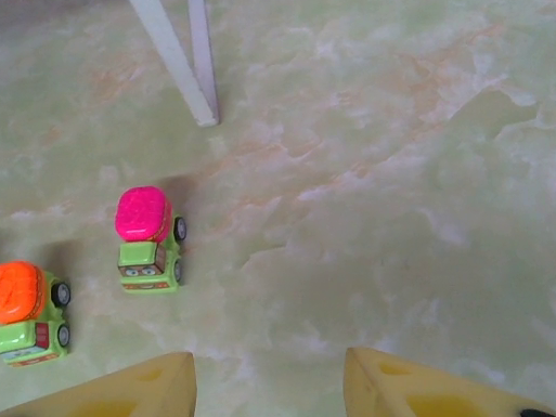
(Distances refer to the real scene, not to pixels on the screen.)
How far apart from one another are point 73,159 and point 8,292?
99 millimetres

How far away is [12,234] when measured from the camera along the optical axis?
249 mm

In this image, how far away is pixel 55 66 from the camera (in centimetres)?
29.5

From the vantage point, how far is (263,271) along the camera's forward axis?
0.733 ft

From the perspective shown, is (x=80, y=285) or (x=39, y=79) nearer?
(x=80, y=285)

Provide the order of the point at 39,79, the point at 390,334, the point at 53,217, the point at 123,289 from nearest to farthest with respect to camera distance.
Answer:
1. the point at 390,334
2. the point at 123,289
3. the point at 53,217
4. the point at 39,79

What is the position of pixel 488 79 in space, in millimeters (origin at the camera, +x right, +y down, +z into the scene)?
(124, -76, 251)

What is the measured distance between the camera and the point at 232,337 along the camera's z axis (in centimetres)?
21.3

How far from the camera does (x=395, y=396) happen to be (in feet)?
0.227

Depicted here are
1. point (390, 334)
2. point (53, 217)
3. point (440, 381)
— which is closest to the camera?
point (440, 381)

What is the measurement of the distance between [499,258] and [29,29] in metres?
0.355

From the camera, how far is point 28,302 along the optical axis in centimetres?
19.8

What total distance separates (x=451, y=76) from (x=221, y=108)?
0.462 feet

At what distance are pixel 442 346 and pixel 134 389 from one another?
16.8 cm

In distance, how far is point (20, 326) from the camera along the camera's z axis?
196mm

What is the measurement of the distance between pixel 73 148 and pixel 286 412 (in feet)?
0.668

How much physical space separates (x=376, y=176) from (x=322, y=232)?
44 mm

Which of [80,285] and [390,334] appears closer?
[390,334]

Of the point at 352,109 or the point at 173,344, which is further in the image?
the point at 352,109

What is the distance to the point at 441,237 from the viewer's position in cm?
22.0

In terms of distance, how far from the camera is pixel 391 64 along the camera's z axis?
0.861ft

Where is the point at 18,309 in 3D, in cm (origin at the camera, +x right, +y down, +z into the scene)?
(-12.4, 4.8, 19.5)

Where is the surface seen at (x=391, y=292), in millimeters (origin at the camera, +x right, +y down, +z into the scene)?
(56, 42, 213)
